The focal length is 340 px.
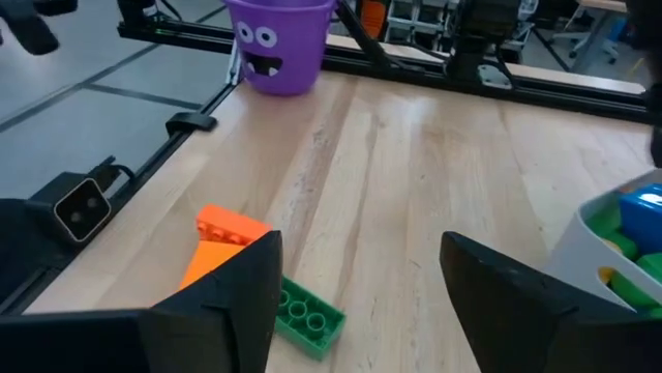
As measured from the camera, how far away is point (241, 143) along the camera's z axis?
1.349ft

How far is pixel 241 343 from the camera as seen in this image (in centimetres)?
6.8

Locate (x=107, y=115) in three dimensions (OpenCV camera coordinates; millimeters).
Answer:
(-1239, -401, 1810)

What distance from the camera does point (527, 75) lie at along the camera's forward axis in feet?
2.07

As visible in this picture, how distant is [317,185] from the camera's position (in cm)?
36.6

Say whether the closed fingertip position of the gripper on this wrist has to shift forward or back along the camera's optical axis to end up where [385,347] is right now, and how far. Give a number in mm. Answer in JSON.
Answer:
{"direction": "forward", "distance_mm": 135}

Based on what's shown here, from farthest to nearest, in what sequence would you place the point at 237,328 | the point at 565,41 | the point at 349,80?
1. the point at 565,41
2. the point at 349,80
3. the point at 237,328

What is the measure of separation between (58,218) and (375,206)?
273 millimetres

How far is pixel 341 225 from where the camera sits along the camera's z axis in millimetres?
328

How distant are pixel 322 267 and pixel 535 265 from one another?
199 millimetres

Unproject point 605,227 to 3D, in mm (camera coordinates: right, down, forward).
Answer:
(223, 31, 273)

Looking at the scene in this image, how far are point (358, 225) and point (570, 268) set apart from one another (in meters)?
0.18

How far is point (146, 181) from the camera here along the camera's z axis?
1.145 ft

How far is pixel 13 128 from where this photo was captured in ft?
5.47

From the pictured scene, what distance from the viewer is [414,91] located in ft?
1.80

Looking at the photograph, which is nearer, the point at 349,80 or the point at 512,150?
the point at 512,150

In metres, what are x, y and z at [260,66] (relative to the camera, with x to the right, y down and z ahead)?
(-0.103, -0.169, 0.463)

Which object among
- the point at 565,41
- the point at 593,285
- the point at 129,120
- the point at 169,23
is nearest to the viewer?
the point at 593,285

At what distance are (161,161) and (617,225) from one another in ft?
1.45

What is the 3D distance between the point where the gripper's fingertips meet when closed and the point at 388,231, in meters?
0.22

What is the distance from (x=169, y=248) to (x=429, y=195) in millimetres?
265

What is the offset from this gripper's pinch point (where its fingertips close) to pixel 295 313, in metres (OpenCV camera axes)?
(-0.039, 0.072, 0.135)

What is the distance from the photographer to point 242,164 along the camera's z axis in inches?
15.04

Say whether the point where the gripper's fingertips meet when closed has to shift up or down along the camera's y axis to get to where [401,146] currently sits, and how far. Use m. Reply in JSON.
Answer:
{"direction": "up", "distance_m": 0.074}

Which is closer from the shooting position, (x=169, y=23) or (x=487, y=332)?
(x=487, y=332)

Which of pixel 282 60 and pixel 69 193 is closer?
pixel 69 193

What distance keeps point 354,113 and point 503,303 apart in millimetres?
432
